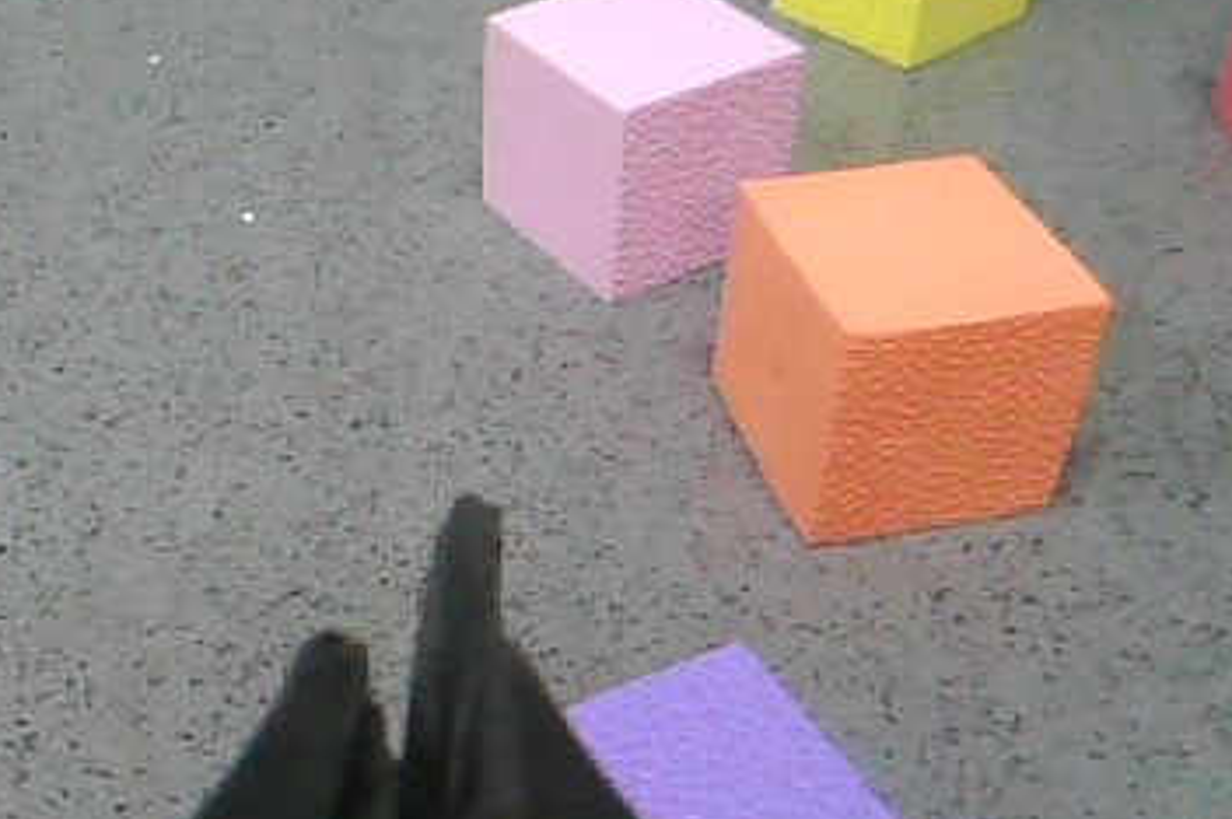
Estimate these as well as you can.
<question>The orange foam cube @ column 911, row 330 — how wide is it in reality?</question>
<answer>92 mm</answer>
<question>Depth estimate for the orange foam cube @ column 911, row 330, please.</question>
<answer>349 mm</answer>
<question>Checking: how far is the purple cube @ column 750, row 799 from my camera right now?</question>
<answer>257 mm</answer>
<question>Roughly how far is the orange foam cube @ column 911, row 330 from the purple cube @ column 750, row 799 in the actual scene?</question>
<answer>127 mm</answer>
